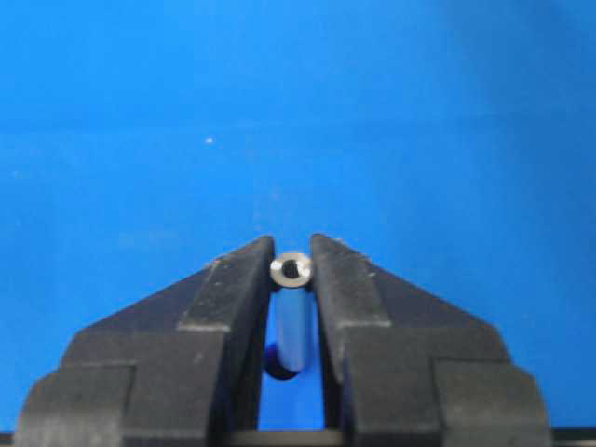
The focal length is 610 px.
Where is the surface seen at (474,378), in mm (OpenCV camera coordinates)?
(24, 19, 80)

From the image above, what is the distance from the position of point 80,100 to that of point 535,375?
24.9cm

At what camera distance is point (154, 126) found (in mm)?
301

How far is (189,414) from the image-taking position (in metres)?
0.077

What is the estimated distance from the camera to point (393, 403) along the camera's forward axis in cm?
7.8

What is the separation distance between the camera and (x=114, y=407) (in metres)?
0.078

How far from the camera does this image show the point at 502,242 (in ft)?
0.910

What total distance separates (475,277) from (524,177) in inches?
2.64

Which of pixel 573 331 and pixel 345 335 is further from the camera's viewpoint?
pixel 573 331

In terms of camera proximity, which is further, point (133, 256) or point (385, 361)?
point (133, 256)

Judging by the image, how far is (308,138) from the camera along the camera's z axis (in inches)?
11.96

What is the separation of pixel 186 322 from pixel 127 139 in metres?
0.216

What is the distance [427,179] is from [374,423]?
231 mm

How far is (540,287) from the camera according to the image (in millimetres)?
266

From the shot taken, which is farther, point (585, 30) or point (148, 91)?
point (585, 30)

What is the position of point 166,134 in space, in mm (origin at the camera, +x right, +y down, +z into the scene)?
(-63, -48, 298)

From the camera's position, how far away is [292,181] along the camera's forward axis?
0.288 metres
